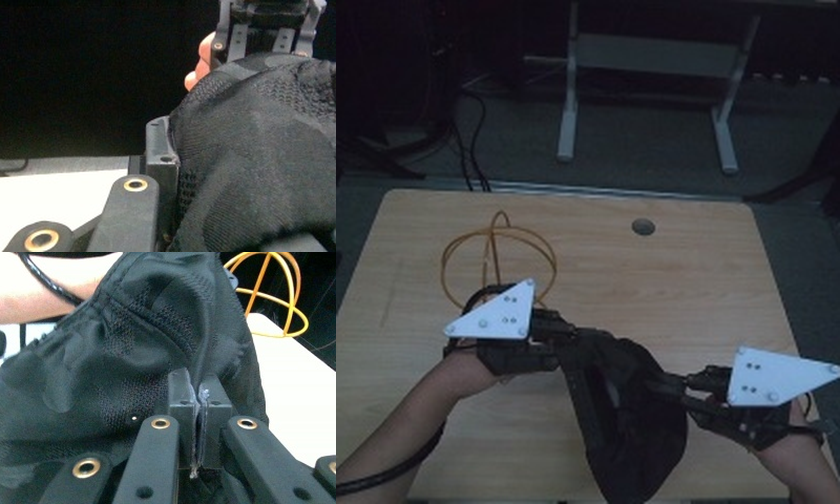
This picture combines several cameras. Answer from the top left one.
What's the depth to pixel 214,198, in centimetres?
approx. 6.9 cm
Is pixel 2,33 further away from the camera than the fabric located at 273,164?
yes
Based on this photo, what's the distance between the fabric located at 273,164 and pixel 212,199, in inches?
approx. 0.6 in
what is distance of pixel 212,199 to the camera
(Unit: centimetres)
approx. 6.9 cm
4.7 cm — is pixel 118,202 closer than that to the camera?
no
